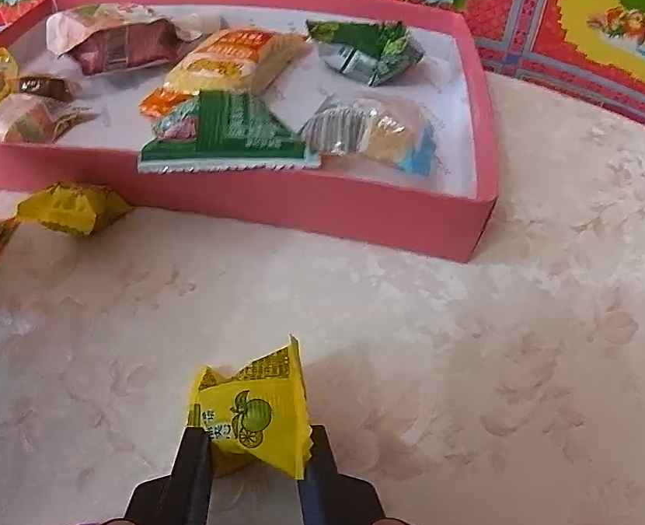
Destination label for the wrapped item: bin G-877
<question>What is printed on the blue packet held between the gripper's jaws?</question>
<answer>The packet held between the jaws is yellow rather than blue, and it shows a picture of green citrus fruit.</answer>
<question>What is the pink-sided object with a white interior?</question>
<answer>An open box</answer>
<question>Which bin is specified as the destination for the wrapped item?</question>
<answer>Bin G-877</answer>
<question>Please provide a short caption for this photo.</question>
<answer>A gripper holds a small yellow packet near an open box of wrapped snacks.</answer>
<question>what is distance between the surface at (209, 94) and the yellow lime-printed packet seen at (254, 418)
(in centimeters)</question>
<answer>Roughly 10.2 centimetres.</answer>
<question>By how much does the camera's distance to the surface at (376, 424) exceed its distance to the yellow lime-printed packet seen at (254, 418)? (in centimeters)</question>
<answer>Roughly 2.7 centimetres.</answer>
